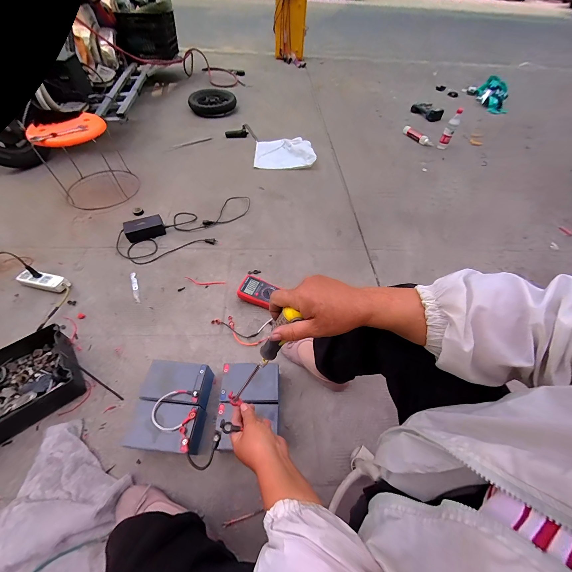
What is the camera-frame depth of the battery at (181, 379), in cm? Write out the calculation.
Opposite edges: (145, 377), (211, 388)
True size parallel to the image plane ~ 18.4 cm
Size in pixels = sqrt((211 - 145)**2 + (388 - 377)**2) = 67 px
Focal length ~ 240 px
Depth = focal length * true size / size in pixels = 240 * 18.4 / 67 = 65.9 cm
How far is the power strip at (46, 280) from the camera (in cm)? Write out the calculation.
Opposite edges: (18, 275), (69, 287)
True size parallel to the image plane ~ 19.0 cm
Size in pixels = sqrt((69 - 18)**2 + (287 - 275)**2) = 52 px
Depth = focal length * true size / size in pixels = 240 * 19.0 / 52 = 87.7 cm
